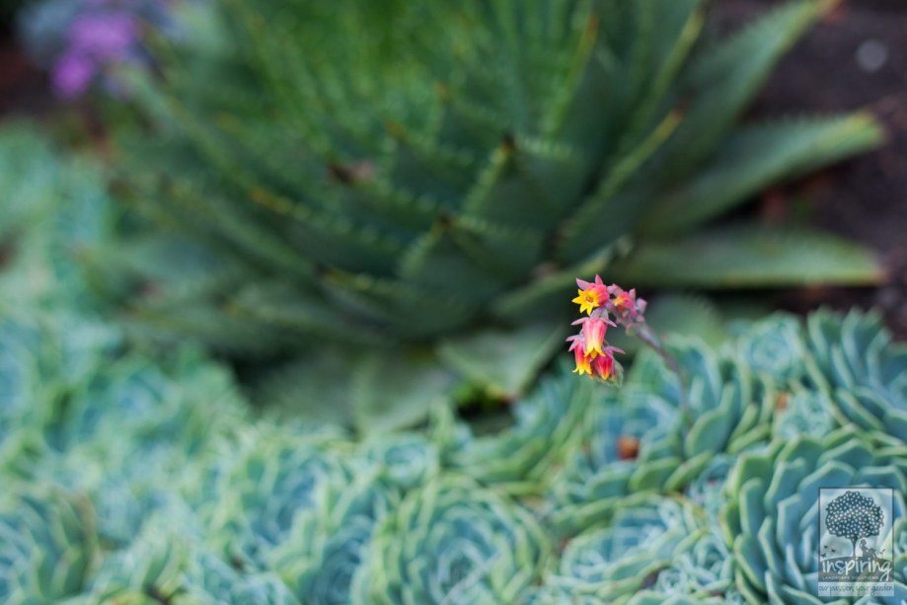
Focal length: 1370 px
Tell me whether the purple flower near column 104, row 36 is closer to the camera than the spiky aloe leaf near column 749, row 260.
Nope.

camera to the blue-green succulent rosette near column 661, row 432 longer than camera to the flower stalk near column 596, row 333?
Yep.

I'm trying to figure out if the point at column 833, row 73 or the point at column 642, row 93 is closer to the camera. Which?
Should be the point at column 642, row 93.

